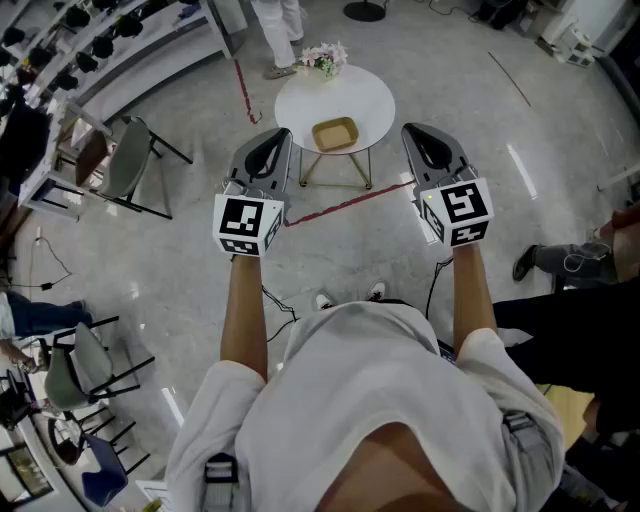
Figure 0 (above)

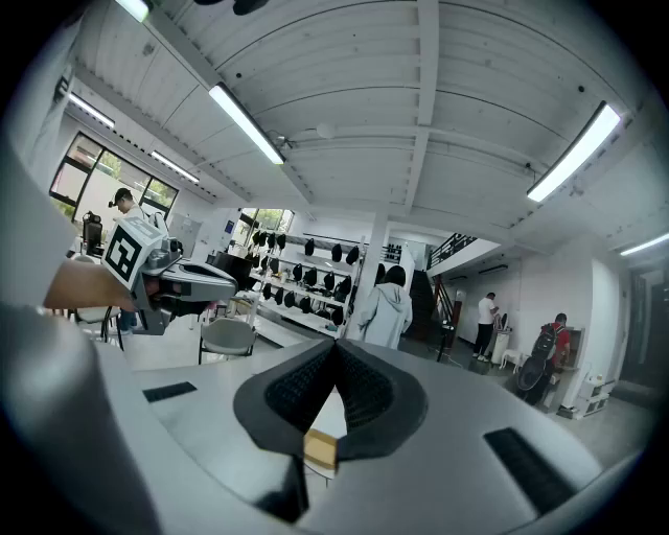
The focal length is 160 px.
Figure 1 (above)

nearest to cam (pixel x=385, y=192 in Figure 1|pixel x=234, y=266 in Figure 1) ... pixel x=234, y=266 in Figure 1
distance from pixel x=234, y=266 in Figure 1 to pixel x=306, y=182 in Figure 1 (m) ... 1.99
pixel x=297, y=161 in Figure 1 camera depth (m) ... 2.24
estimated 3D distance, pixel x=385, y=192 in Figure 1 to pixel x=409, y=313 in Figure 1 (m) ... 2.00
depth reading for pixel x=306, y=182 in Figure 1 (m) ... 2.81
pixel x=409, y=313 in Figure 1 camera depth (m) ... 1.63
